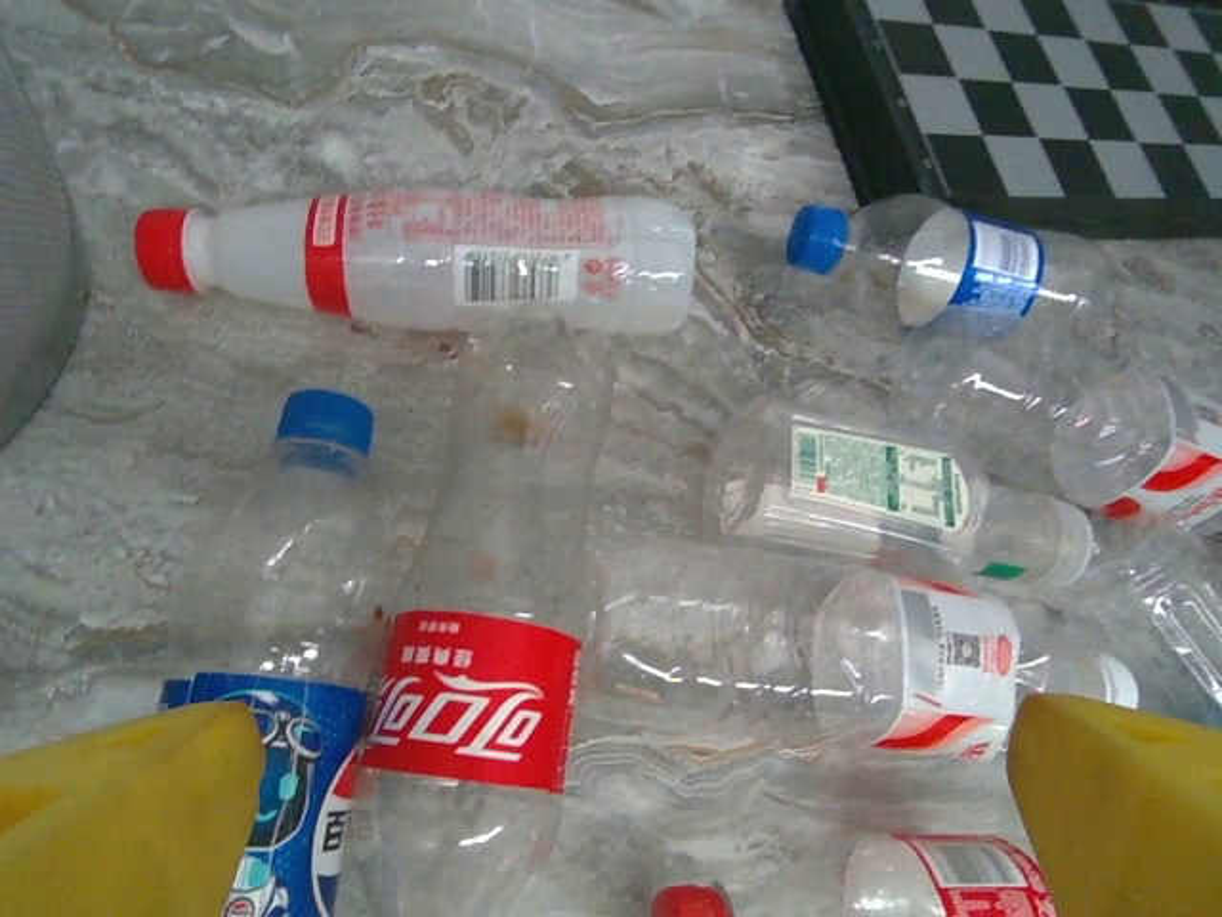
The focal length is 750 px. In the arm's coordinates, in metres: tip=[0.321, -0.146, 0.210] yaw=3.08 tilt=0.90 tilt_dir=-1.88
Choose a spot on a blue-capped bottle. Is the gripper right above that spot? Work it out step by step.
Blue-capped bottle: pixel (277, 631)
Where the gripper would land: (494, 769)
Gap right in the image: about -0.063 m
Gap up in the image: about 0.036 m
Image right, in the arm's axes = (cos(yaw), sin(yaw)) = (cos(3.08), sin(3.08)) = (-0.998, 0.062)
Image up, in the arm's axes = (-sin(yaw), cos(yaw)) = (-0.062, -0.998)
Move = gap right * image right + gap up * image up = -0.063 * (-0.998, 0.062) + 0.036 * (-0.062, -0.998) = (0.061, -0.040) m
New position = tip + move = (0.321, -0.146) + (0.061, -0.040) = (0.382, -0.186) m
Length of the move = sqrt(0.061^2 + (-0.040)^2) = 0.073 m
Lined up (within 0.02 m)? 0.073 >= 0.02, so no
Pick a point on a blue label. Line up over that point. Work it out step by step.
Blue label: pixel (999, 285)
Where the gripper would land: (494, 769)
Gap right in the image: about 0.220 m
Gap up in the image: about 0.210 m
Image right, in the arm's axes = (cos(yaw), sin(yaw)) = (cos(3.08), sin(3.08)) = (-0.998, 0.062)
Image up, in the arm's axes = (-sin(yaw), cos(yaw)) = (-0.062, -0.998)
Move = gap right * image right + gap up * image up = 0.220 * (-0.998, 0.062) + 0.210 * (-0.062, -0.998) = (-0.233, -0.196) m
New position = tip + move = (0.321, -0.146) + (-0.233, -0.196) = (0.088, -0.342) m
Length of the move = sqrt((-0.233)^2 + (-0.196)^2) = 0.304 m
Lined up before moving (within 0.02 m)? 0.304 >= 0.02, so no
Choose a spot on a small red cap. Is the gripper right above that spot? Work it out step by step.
Small red cap: pixel (159, 228)
Where the gripper would land: (494, 769)
Gap right in the image: about -0.130 m
Gap up in the image: about 0.178 m
Image right, in the arm's axes = (cos(yaw), sin(yaw)) = (cos(3.08), sin(3.08)) = (-0.998, 0.062)
Image up, in the arm's axes = (-sin(yaw), cos(yaw)) = (-0.062, -0.998)
Move = gap right * image right + gap up * image up = -0.130 * (-0.998, 0.062) + 0.178 * (-0.062, -0.998) = (0.119, -0.186) m
New position = tip + move = (0.321, -0.146) + (0.119, -0.186) = (0.440, -0.332) m
Length of the move = sqrt(0.119^2 + (-0.186)^2) = 0.221 m
Lined up (within 0.02 m)? 0.221 >= 0.02, so no
